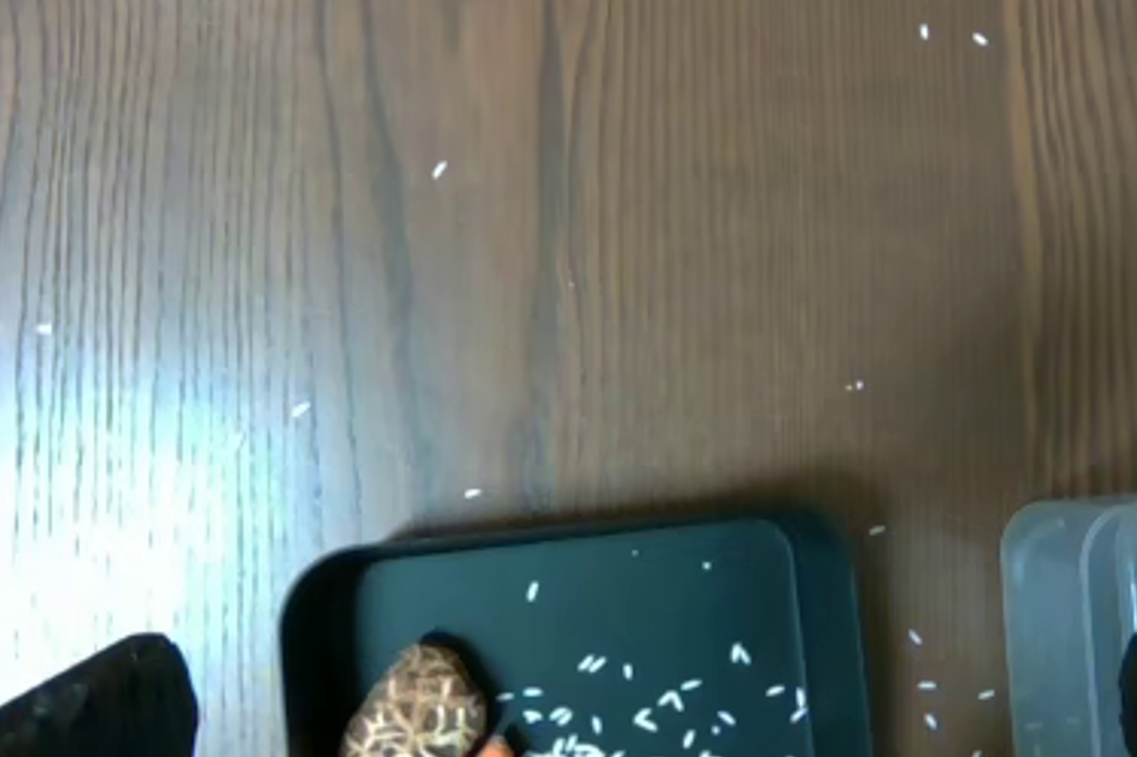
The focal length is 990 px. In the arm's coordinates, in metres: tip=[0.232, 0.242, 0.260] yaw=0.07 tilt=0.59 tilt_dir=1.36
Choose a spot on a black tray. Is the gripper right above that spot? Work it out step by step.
Black tray: at (664, 591)
Going straight down, the gripper lands at: (522, 505)
Offset right in the picture ≈ 0.052 m
Offset up in the picture ≈ -0.031 m
Picture right, in the arm's axes = (cos(yaw), sin(yaw)) = (cos(0.07), sin(0.07)) = (0.998, 0.070)
Picture up, in the arm's axes = (-sin(yaw), cos(yaw)) = (-0.070, 0.998)
Move = offset right · picture right + offset up · picture up = 0.052 · (0.998, 0.070) + (-0.031) · (-0.070, 0.998) = (0.054, -0.027) m
Goal = tip + move = (0.232, 0.242) + (0.054, -0.027) = (0.286, 0.215) m
Length of the move = √(0.054² + (-0.027)²) = 0.060 m
Lined up (within 0.02 m)? 0.060 ≥ 0.02, so no
